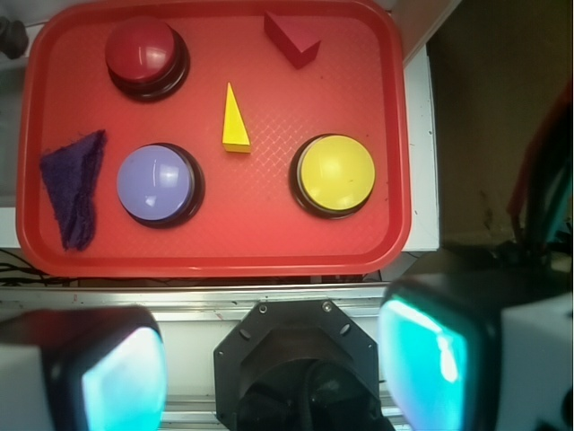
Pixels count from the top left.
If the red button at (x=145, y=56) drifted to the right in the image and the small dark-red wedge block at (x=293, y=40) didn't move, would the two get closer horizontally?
yes

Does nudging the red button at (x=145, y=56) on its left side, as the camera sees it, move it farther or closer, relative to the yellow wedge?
closer

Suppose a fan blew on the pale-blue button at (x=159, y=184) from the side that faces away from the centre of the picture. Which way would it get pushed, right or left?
right

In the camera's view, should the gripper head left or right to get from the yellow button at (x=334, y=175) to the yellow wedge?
left

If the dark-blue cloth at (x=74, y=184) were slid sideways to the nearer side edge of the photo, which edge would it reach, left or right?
left

